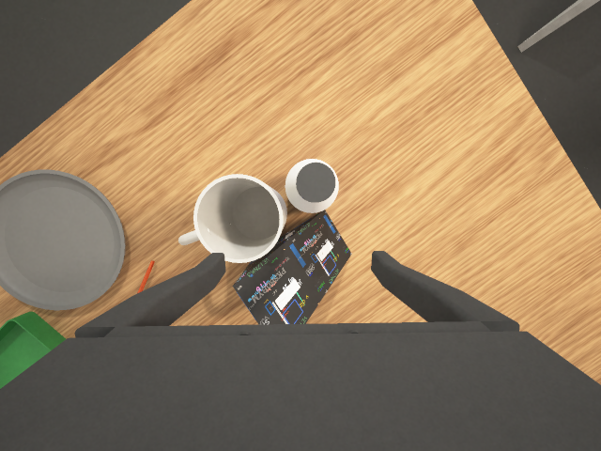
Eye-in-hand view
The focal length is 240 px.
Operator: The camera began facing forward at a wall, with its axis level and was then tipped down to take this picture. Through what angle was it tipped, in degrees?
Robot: 84
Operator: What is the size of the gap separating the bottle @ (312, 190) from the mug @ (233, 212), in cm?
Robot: 0.7
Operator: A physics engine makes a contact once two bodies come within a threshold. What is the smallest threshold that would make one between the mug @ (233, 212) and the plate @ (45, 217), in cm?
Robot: 10.5
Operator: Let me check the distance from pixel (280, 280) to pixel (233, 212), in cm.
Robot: 13.1
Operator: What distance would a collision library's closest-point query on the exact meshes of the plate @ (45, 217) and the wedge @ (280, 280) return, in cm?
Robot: 16.6
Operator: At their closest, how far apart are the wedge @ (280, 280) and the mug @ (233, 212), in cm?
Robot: 0.4
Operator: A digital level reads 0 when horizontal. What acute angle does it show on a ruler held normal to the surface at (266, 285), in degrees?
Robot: 37
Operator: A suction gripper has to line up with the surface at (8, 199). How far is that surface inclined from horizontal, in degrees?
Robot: 22
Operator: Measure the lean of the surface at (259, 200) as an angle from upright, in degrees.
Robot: 90
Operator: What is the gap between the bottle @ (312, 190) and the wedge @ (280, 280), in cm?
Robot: 0.8
